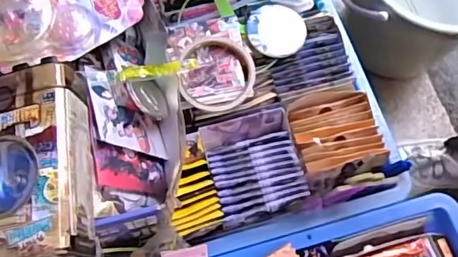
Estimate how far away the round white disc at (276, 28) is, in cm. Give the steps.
Opposite edges: (246, 31), (307, 31)
Actual size: about 7.5 cm
Apparent size = 307 - 246 = 61 px
Focal length: about 510 px
Distance from the camera = focal length * actual size / apparent size = 510 * 7.5 / 61 = 62.7 cm
